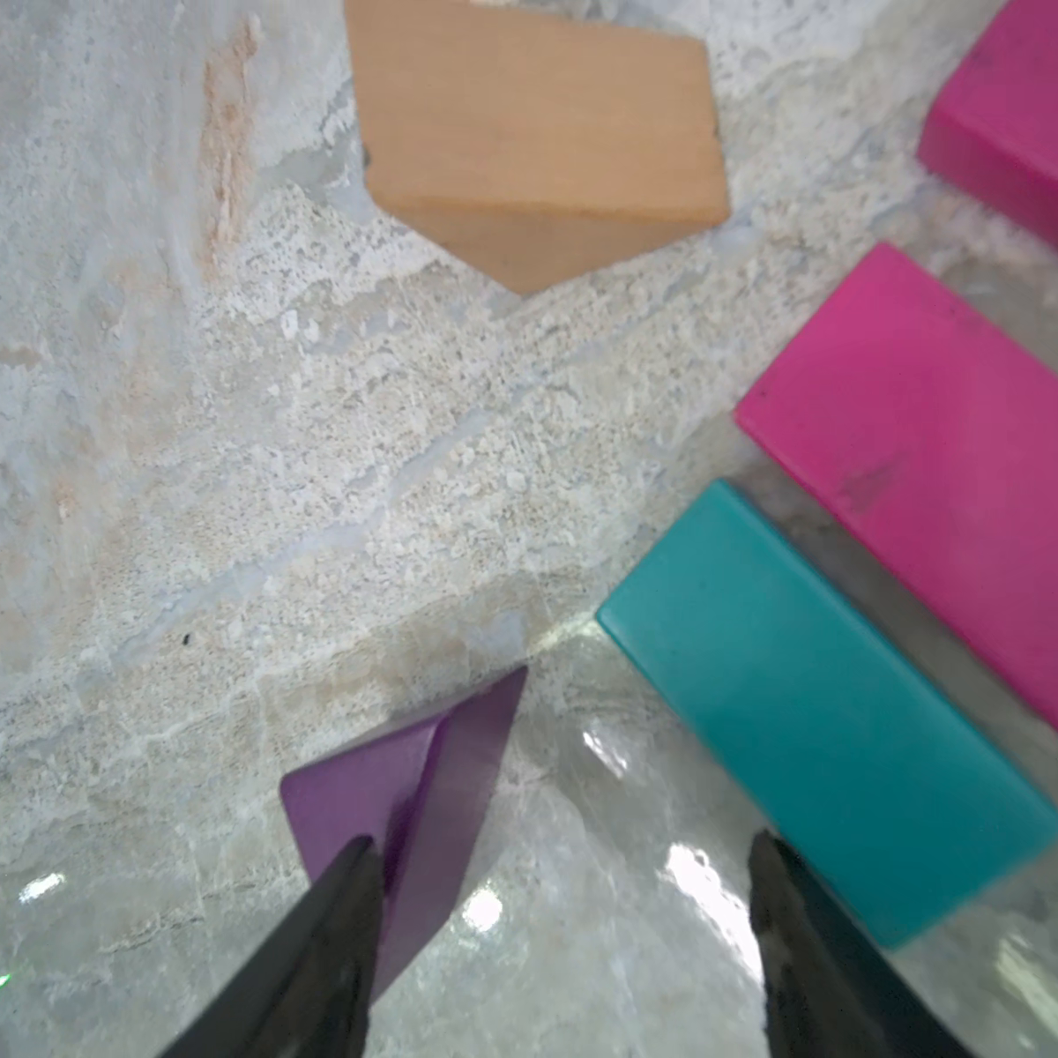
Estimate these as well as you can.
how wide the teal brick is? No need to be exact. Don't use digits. Three centimetres.
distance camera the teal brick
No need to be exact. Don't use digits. Eight centimetres.
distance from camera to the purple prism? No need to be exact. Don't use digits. Ten centimetres.
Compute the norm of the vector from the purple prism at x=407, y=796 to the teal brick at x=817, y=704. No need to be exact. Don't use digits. Seven centimetres.
